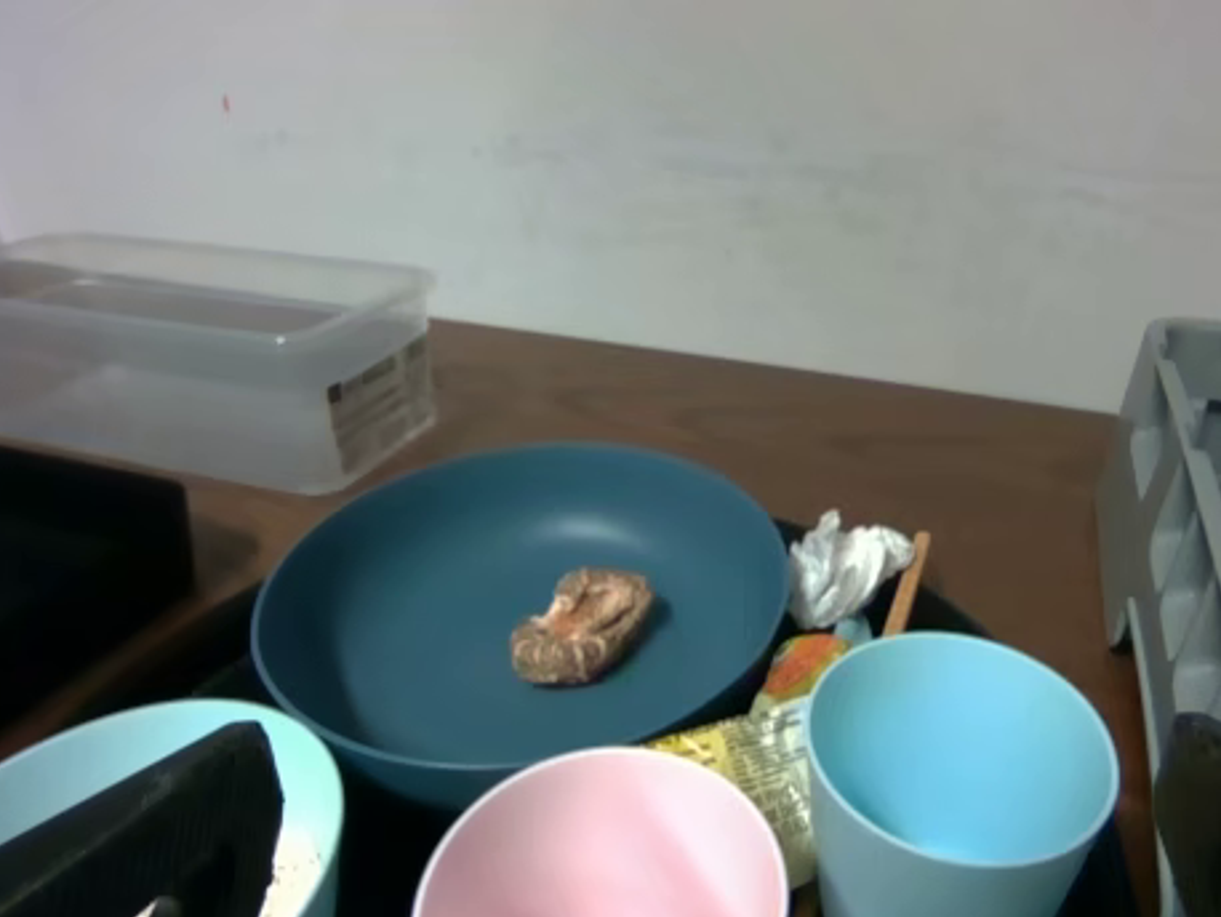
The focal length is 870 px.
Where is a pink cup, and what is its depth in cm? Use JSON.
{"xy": [609, 862], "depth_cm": 21.4}
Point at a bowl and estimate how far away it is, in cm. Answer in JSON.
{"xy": [89, 758], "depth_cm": 24.0}
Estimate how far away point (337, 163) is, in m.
0.709
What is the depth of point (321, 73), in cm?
67.5
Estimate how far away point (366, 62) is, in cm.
65.8
